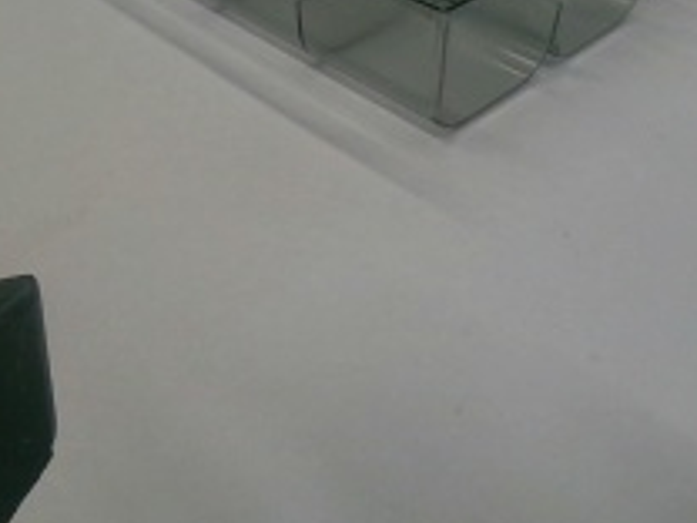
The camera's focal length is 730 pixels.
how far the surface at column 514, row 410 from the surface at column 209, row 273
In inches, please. 3.3 inches
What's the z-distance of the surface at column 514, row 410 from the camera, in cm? 16.2 centimeters
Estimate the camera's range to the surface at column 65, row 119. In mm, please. 236 millimeters
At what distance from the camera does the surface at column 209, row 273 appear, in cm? 18.9 centimeters
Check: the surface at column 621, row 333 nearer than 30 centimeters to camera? yes
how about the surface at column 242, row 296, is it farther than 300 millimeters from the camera no
